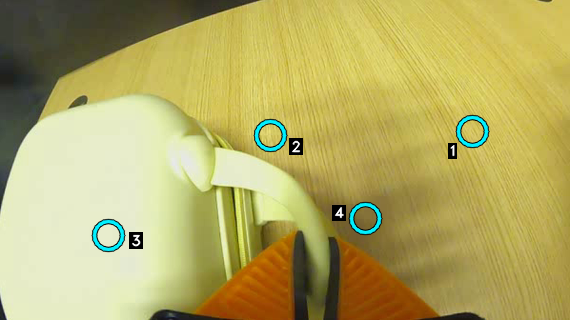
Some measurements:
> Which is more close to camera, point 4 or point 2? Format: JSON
{"result": "point 4"}
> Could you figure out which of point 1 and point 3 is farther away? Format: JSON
{"result": "point 1"}
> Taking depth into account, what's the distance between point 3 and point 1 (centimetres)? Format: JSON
{"result_cm": 31.6}
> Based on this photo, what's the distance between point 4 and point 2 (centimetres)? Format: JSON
{"result_cm": 13.2}
